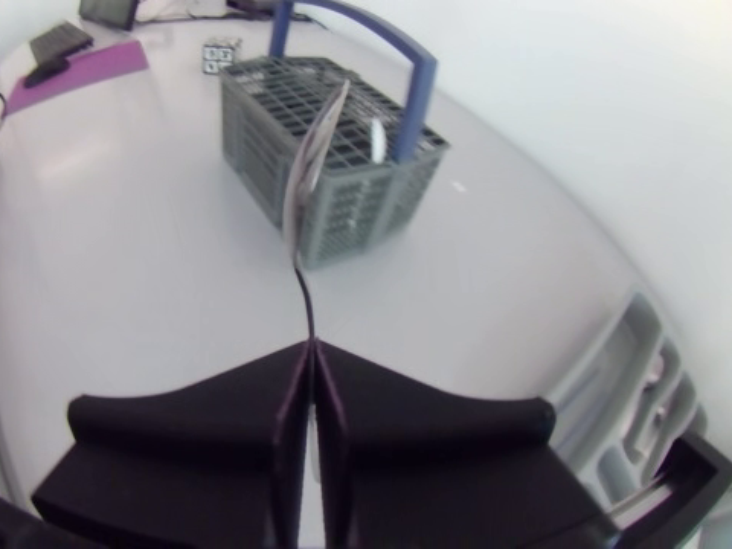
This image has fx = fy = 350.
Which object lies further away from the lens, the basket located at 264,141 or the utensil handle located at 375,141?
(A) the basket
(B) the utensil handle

A

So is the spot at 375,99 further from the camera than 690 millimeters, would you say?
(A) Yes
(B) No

B

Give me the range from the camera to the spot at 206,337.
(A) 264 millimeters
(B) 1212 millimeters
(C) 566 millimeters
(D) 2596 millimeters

A

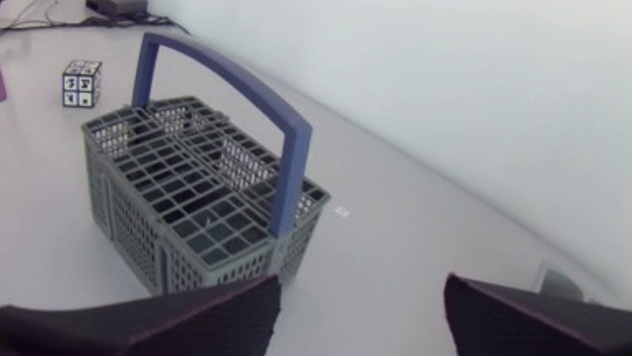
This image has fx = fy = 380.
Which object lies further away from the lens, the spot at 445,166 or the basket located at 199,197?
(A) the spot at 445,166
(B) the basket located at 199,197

A

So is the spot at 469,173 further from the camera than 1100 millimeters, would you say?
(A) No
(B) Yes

A

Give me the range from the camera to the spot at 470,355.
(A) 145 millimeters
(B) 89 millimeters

B

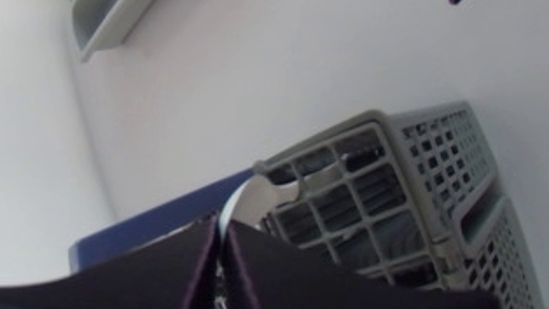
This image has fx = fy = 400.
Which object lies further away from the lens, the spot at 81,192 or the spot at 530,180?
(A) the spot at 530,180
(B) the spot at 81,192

B

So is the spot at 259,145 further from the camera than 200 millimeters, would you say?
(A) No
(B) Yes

B

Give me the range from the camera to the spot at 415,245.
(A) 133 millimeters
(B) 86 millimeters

A

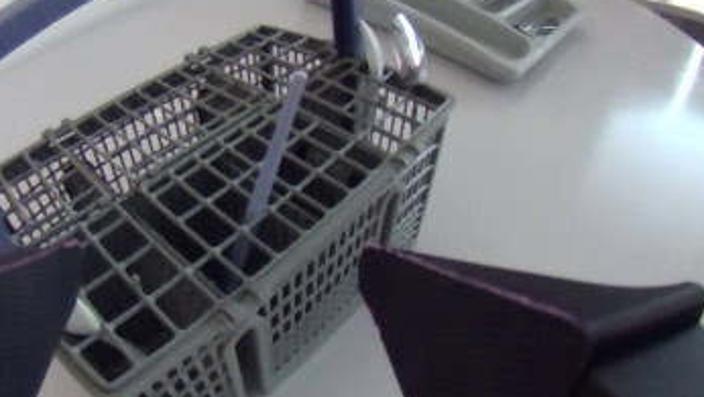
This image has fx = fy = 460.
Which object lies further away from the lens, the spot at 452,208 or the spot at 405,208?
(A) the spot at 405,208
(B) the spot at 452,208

B

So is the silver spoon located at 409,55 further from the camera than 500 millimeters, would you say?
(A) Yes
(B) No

B

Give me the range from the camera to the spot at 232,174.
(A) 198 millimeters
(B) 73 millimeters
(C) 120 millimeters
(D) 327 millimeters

A

